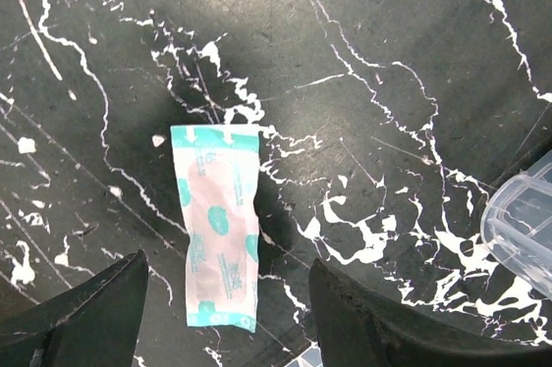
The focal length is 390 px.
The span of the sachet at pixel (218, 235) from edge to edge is 2.9 cm.
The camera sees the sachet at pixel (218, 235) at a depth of 15.5 cm.
